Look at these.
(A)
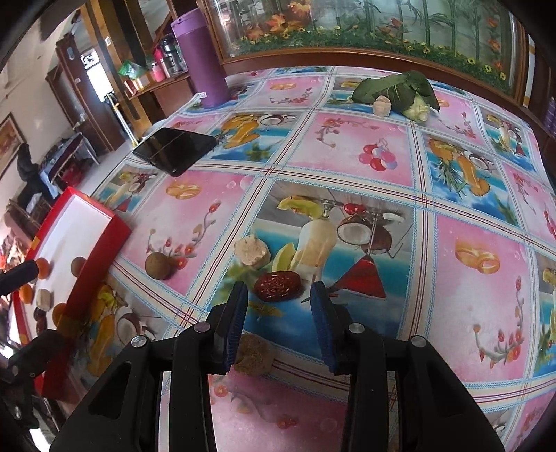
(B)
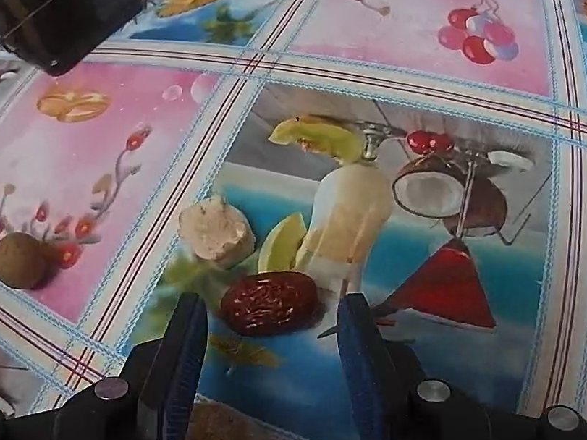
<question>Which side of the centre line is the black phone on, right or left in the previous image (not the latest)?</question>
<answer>Left</answer>
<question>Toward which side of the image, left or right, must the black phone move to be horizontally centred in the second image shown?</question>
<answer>Right</answer>
